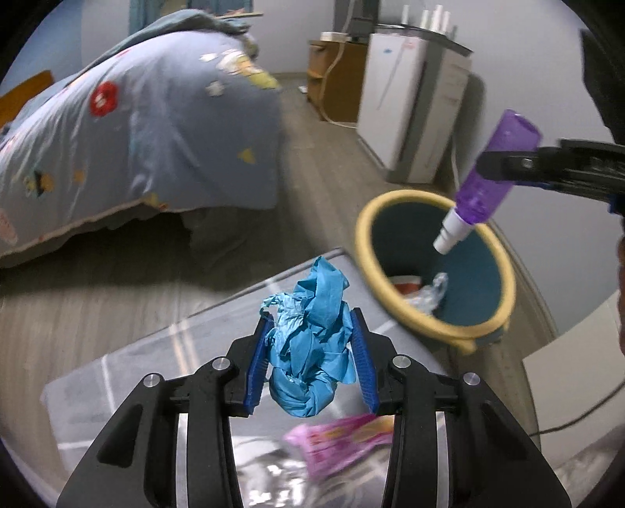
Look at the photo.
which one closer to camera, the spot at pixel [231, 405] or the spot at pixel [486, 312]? the spot at pixel [231, 405]
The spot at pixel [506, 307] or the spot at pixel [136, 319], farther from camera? the spot at pixel [136, 319]
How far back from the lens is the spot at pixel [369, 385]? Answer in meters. roughly 0.07 m
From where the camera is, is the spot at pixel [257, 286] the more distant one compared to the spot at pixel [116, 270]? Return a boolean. false
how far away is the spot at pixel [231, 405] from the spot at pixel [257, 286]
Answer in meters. roughly 0.22 m
